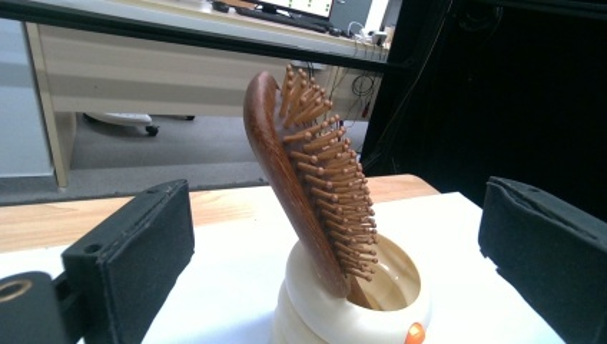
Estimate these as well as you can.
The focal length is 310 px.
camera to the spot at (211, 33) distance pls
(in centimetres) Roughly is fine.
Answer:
94
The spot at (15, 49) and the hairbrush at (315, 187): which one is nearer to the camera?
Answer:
hairbrush at (315, 187)
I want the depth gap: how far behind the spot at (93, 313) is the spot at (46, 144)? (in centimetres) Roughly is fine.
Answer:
107
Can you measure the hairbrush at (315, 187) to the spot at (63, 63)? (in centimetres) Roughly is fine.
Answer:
130
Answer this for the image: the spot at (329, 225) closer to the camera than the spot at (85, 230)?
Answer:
Yes
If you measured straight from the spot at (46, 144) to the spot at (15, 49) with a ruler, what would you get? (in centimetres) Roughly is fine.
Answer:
33
